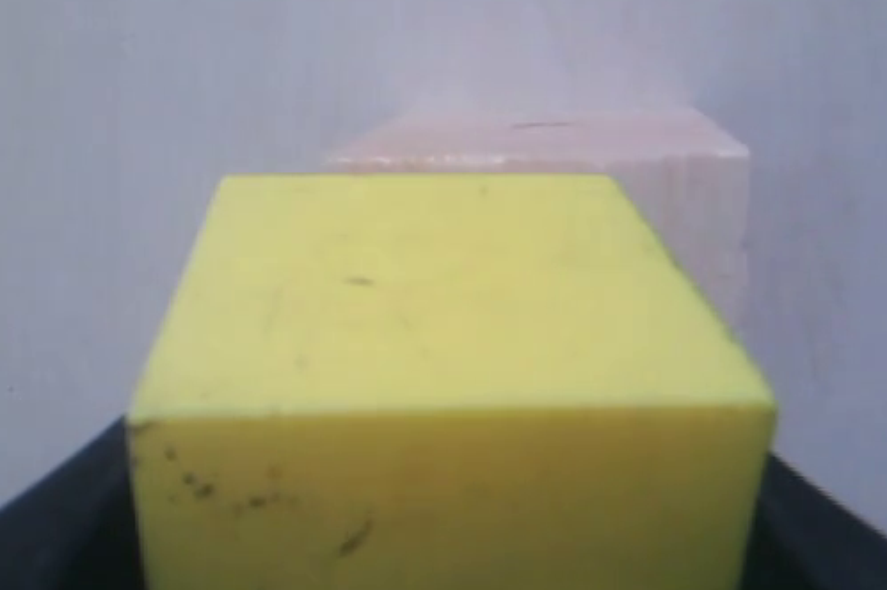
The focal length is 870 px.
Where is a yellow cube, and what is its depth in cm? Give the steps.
Position in the image: (452, 434)
Endpoints: (128, 429), (772, 429)
Span in pixels = 772 − 128 = 644 px
Actual span ≈ 5.4 cm
Depth = focal length × actual span ÷ span in pixels = 870 × 5.4 ÷ 644 = 7.3 cm
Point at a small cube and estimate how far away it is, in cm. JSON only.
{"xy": [679, 167], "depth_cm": 15.2}
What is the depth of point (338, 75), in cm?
23.8
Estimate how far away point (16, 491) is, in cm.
28.4
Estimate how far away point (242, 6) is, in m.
0.238
